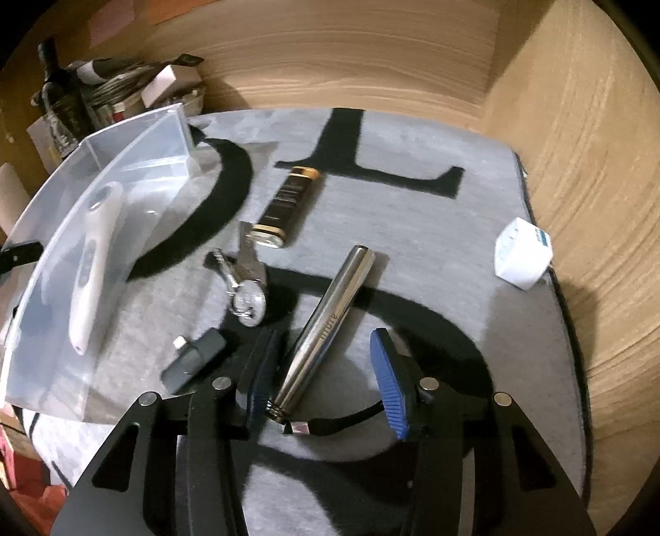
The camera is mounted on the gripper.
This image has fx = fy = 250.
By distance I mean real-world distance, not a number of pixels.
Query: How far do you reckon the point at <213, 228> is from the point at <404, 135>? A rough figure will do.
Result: 21 centimeters.
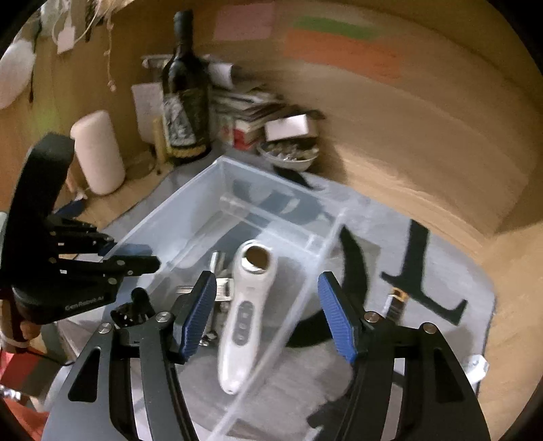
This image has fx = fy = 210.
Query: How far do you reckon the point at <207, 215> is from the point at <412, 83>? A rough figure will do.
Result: 38 centimeters.
